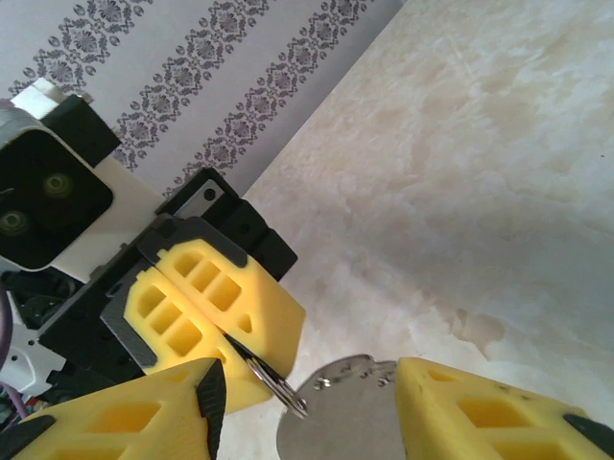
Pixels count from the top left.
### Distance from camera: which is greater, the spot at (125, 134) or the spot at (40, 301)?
the spot at (125, 134)

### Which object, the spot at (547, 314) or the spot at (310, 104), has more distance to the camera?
the spot at (310, 104)

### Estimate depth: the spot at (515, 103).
36.3 centimetres

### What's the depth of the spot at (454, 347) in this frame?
27.3 centimetres

